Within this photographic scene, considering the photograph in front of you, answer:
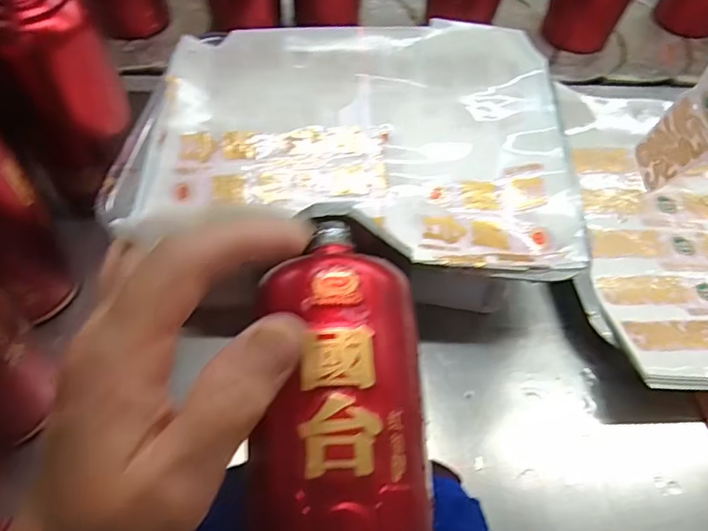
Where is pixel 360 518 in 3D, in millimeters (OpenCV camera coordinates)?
(3, 99, 204)

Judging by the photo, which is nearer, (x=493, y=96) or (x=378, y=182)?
(x=378, y=182)

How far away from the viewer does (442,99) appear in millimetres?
473

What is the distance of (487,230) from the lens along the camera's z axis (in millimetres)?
374

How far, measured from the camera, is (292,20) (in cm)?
58.1

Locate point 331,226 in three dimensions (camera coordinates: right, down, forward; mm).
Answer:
(-12, -22, 286)

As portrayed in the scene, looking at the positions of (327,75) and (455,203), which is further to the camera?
(327,75)

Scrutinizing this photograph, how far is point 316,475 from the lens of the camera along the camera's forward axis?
0.205 metres

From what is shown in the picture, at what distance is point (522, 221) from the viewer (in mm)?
380

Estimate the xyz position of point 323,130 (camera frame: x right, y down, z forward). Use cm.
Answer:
(-2.6, -11.5, 44.3)

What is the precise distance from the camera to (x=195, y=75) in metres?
0.464

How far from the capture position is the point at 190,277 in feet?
0.516

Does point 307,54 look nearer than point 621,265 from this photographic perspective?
No

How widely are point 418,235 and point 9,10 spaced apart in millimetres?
308

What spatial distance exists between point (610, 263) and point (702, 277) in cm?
7.3

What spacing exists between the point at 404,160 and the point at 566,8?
0.301 m

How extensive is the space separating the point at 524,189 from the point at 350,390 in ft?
0.816

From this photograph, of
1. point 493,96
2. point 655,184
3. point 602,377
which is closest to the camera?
point 655,184

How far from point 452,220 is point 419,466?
20.2cm

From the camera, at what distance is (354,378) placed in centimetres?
21.9

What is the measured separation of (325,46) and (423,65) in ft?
0.308

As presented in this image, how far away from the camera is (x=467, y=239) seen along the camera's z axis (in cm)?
36.4

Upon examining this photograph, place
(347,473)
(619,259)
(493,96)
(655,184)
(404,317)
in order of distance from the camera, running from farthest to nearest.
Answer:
(493,96), (619,259), (655,184), (404,317), (347,473)
